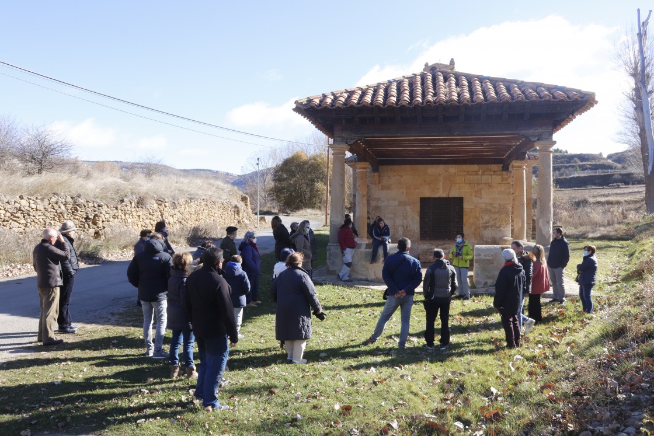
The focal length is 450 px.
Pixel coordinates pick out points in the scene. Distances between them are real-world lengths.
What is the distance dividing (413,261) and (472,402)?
2.25m

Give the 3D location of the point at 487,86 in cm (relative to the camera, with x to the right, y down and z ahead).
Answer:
(403, -329, 1130)

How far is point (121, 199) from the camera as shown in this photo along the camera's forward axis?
20.5 m

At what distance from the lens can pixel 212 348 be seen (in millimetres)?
4539

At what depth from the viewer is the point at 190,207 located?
2612 cm

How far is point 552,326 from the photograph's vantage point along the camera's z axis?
24.2ft

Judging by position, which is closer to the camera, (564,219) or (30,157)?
(30,157)

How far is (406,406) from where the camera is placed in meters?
4.62

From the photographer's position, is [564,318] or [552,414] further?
[564,318]

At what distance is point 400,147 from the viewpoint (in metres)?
14.0

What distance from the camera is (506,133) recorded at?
1096 cm

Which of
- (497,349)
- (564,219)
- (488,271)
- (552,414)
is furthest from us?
(564,219)

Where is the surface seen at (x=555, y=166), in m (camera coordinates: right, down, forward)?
(33.67, -7.67, 66.62)

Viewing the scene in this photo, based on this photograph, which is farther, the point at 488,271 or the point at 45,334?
the point at 488,271

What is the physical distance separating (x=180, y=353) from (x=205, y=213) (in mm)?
22356

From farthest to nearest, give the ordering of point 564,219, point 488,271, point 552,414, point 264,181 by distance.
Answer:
point 264,181
point 564,219
point 488,271
point 552,414

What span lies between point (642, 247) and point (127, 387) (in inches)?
666

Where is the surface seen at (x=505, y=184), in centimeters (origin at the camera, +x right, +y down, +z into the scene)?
(645, -120, 1625)

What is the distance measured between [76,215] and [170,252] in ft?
38.2

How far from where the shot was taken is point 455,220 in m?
16.3

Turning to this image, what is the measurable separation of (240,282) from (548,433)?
397cm

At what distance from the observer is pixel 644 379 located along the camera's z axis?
401 centimetres

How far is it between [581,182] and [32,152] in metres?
52.7
